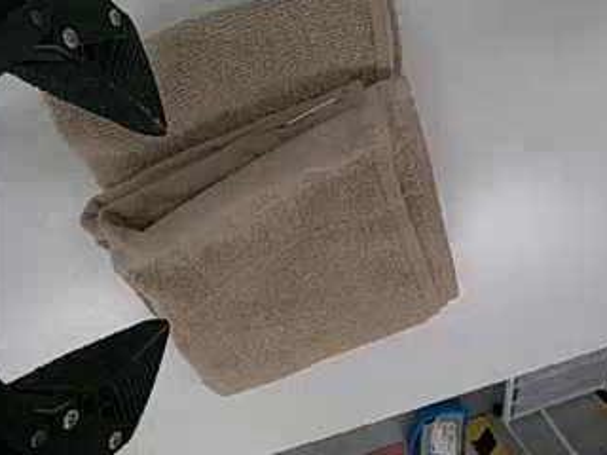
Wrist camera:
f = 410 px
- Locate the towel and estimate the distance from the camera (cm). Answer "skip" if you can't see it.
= (296,256), 24.1 centimeters
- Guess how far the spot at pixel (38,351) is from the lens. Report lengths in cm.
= 29.0
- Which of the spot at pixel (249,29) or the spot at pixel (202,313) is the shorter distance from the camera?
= spot at pixel (249,29)
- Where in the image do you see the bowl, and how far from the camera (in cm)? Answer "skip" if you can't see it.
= skip
